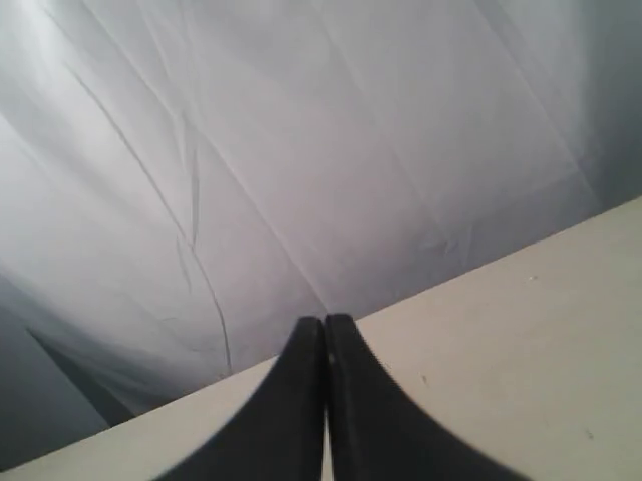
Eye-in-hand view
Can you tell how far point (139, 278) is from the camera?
From where the picture was taken, point (139, 278) is about 880 mm away.

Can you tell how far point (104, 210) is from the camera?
From where the picture was taken, point (104, 210) is about 821 mm away.

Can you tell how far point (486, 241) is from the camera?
From where the picture was taken, point (486, 241) is about 806 mm away.

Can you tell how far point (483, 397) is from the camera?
From where the picture was taken, point (483, 397) is about 484 mm away.

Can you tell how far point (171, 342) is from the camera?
From where the picture was taken, point (171, 342) is about 944 mm away.

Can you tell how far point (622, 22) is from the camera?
From where the picture was taken, point (622, 22) is about 663 mm away.

